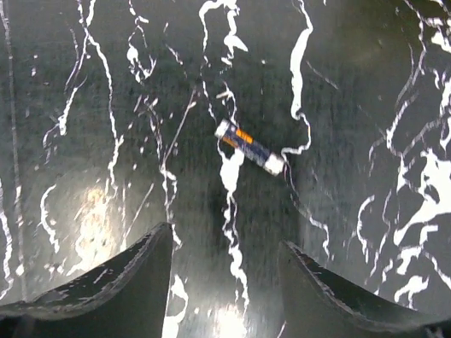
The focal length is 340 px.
Q: Is the gripper going to be short of the small battery at <228, 131> even after moving 100mm in the direction it points? (Y/N)
A: N
Q: How far laterally do the gripper fingers have to travel to be aligned with the small battery at <228, 131>?
A: Right 3mm
